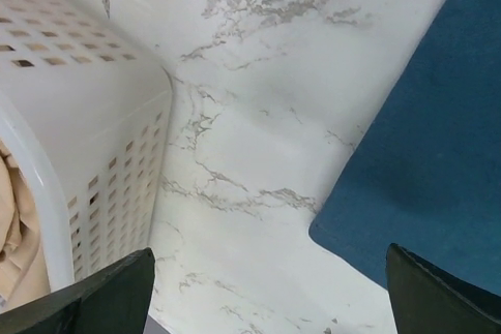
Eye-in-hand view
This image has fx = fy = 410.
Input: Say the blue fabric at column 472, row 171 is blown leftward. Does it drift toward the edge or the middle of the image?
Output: the middle
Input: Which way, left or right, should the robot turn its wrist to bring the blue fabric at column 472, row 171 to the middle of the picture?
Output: right
